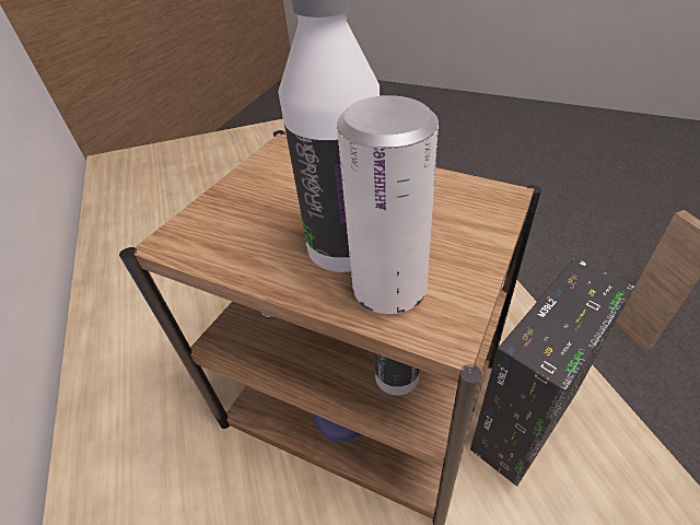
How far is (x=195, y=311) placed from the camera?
0.712 m

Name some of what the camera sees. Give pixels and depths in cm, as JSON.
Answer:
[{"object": "bottle", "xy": [312, 117], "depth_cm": 25.3}, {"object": "can", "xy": [388, 198], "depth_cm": 23.2}, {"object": "box", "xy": [545, 365], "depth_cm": 35.7}]

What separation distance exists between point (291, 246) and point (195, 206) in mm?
110

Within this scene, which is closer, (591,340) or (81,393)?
(591,340)

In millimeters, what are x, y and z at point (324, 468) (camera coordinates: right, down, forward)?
(-28, 238, 517)

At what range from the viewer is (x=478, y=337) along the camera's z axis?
0.284 m

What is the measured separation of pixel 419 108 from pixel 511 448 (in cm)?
37.4

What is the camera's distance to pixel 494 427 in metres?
0.447

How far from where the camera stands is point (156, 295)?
0.402 metres

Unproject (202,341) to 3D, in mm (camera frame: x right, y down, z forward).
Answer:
(-150, 82, 474)

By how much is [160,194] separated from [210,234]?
646 mm

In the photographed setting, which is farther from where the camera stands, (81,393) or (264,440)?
(81,393)

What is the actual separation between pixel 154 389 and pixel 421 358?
466 mm

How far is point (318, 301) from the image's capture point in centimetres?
31.8

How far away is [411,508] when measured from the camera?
474mm

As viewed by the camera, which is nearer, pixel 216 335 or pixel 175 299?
pixel 216 335

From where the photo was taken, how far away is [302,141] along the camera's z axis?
0.268 meters

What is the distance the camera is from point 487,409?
0.440 meters
